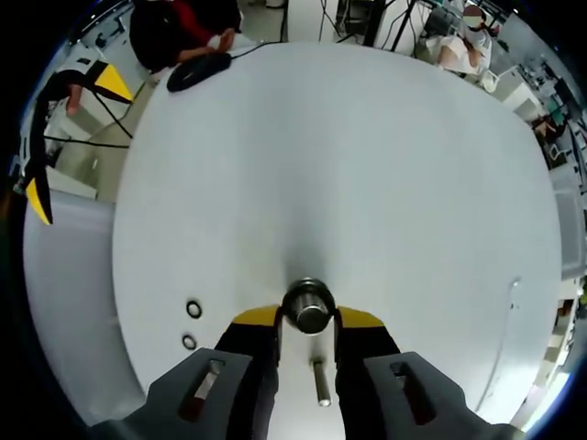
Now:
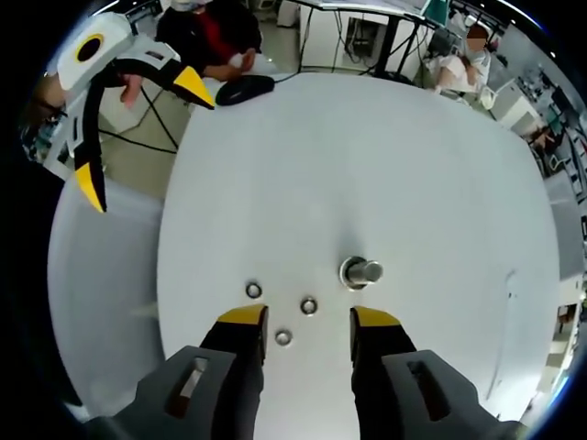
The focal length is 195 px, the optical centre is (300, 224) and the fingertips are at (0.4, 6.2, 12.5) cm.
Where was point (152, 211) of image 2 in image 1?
[104, 218]
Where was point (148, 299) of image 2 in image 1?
[111, 311]
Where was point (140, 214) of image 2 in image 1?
[93, 222]
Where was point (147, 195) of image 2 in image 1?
[99, 202]
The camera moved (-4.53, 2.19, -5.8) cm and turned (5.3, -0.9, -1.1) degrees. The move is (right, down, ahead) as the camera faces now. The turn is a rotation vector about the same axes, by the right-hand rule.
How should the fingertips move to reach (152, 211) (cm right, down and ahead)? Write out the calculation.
Match in image 1: (104, 218)
Lens distortion: too large to triangulate
Depth ≈ 22.8 cm
Right of the camera ≈ -22.0 cm
Down from the camera ≈ -2.0 cm
Offset = (right, down, depth) - fingertips = (-22.0, -2.0, 22.8) - (0.4, 6.2, 12.5) = (-22.4, -8.2, 10.3) cm
Between the fingers? no
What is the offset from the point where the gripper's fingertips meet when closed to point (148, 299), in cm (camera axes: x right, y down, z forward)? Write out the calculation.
Match in image 1: (111, 311)
Lens distortion: too large to triangulate
Depth ≈ 20.2 cm
Right of the camera ≈ -22.1 cm
Down from the camera ≈ 10.9 cm
Offset = (right, down, depth) - fingertips = (-22.1, 10.9, 20.2) - (0.4, 6.2, 12.5) = (-22.5, 4.7, 7.7) cm
Between the fingers? no
